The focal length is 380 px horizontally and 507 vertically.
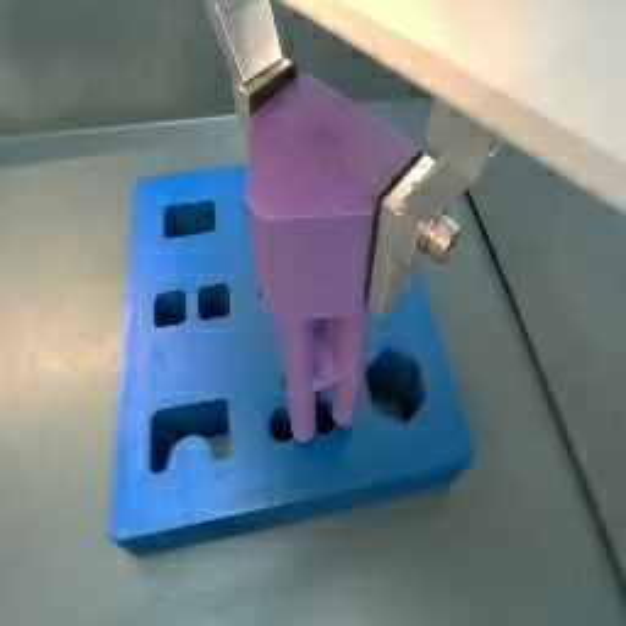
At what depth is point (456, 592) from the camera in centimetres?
25.5

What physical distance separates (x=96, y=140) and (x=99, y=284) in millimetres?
161

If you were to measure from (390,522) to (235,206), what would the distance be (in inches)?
8.82

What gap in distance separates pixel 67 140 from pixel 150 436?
1.078 ft

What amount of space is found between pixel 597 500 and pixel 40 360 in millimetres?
446

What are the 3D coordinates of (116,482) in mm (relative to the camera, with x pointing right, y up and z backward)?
(-115, -77, -230)

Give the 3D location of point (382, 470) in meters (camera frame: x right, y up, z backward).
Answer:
(0.048, -0.074, -0.239)

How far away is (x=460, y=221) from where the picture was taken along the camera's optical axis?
398 millimetres

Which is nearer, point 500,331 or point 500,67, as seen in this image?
point 500,67

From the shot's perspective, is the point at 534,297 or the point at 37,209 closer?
the point at 534,297

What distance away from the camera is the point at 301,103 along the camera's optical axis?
134mm

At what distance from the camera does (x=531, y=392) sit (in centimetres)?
31.9

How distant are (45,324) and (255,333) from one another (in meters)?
0.199

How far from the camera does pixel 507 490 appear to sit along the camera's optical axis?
0.285 metres

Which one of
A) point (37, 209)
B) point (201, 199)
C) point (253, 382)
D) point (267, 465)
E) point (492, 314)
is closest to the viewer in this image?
point (267, 465)

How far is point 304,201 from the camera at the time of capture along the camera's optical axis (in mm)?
111

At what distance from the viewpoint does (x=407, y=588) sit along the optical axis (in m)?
0.255

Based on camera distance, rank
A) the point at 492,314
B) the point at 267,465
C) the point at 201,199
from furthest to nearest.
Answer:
the point at 492,314 > the point at 201,199 > the point at 267,465

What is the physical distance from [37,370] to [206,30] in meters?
0.301

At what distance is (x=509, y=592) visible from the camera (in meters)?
0.257

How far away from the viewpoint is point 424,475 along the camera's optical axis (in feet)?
0.803

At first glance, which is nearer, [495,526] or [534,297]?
[495,526]

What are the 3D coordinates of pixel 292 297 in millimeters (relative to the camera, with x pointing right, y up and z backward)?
(-5, 4, -132)
